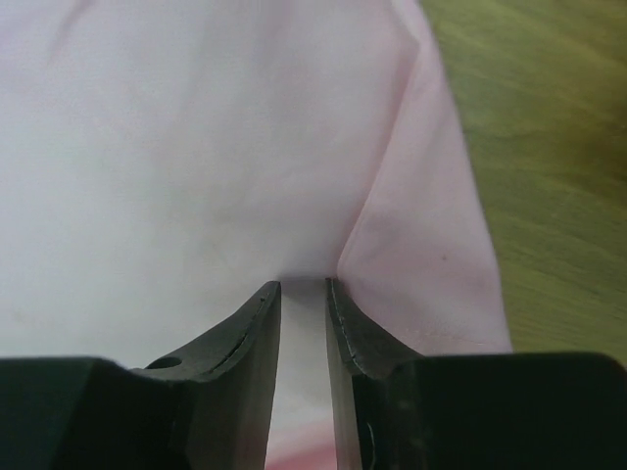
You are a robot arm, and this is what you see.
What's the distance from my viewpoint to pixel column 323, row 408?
Somewhere near 18.2 centimeters.
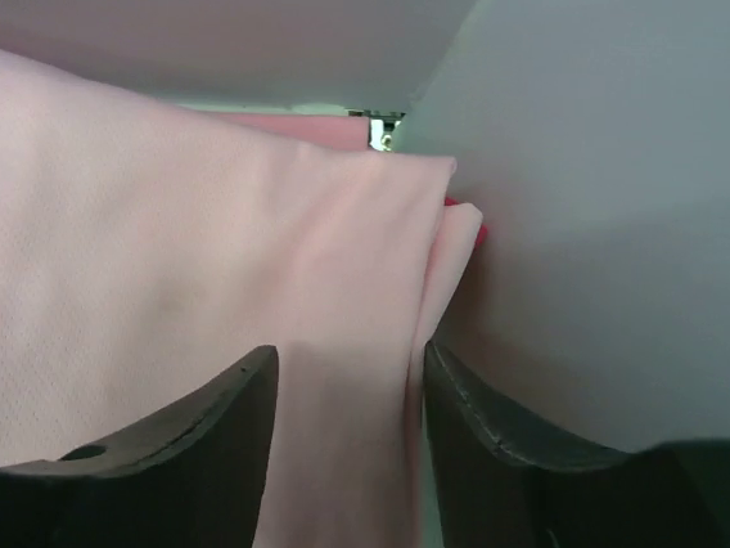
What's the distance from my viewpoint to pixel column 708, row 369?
Somewhere near 12.1 centimeters.
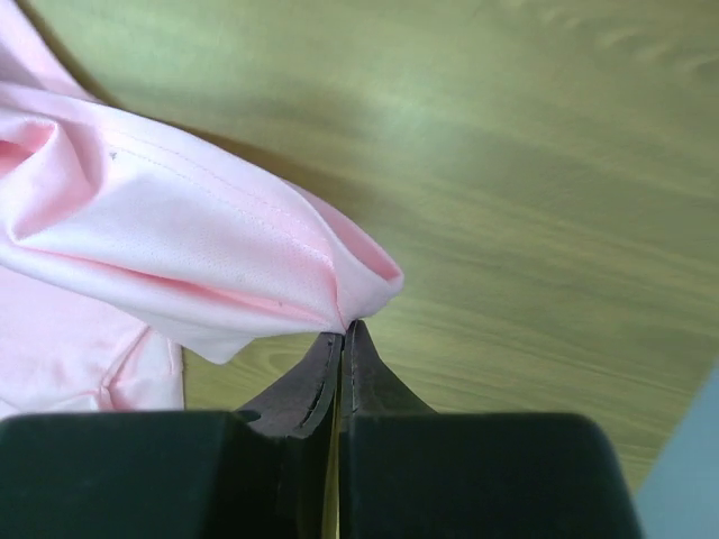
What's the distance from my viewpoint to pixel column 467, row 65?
Somewhere near 21.6 centimeters.
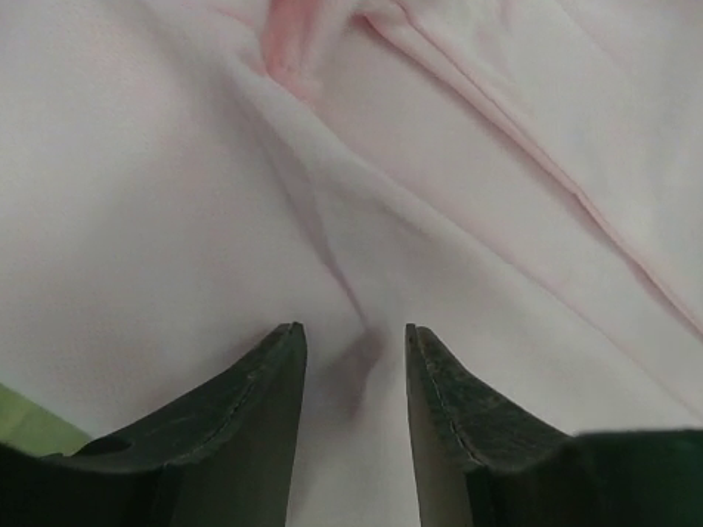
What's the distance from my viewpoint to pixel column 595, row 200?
Somewhere near 16.8 centimeters.
